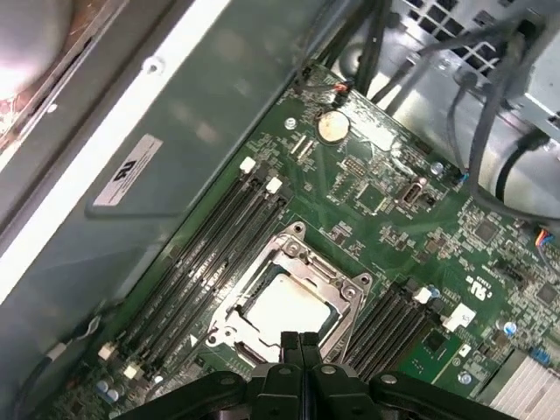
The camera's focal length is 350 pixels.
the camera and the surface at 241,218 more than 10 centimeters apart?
yes
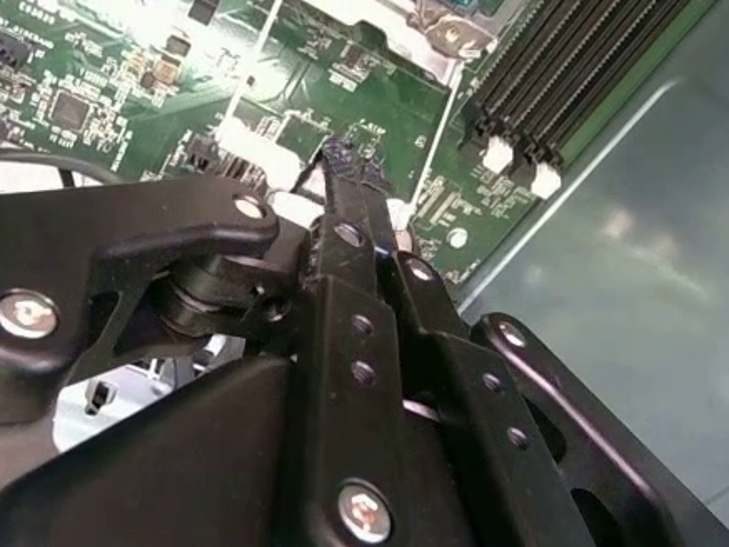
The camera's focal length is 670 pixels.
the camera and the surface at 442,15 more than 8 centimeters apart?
yes
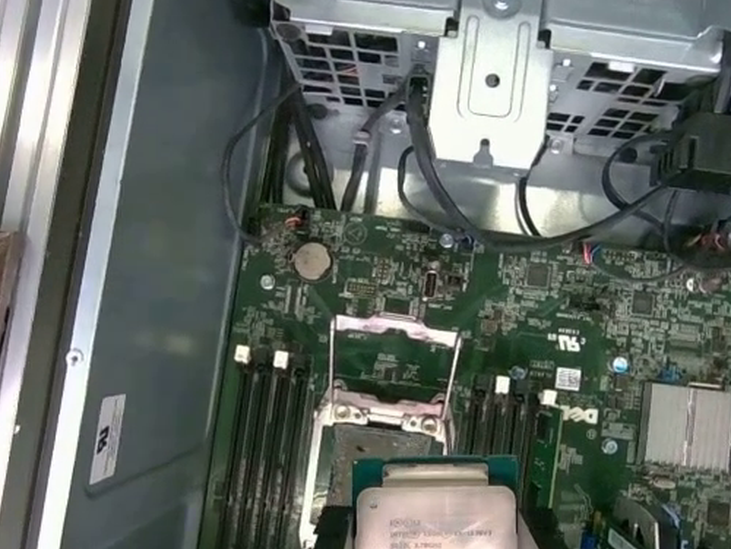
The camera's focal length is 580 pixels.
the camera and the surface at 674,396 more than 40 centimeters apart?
no
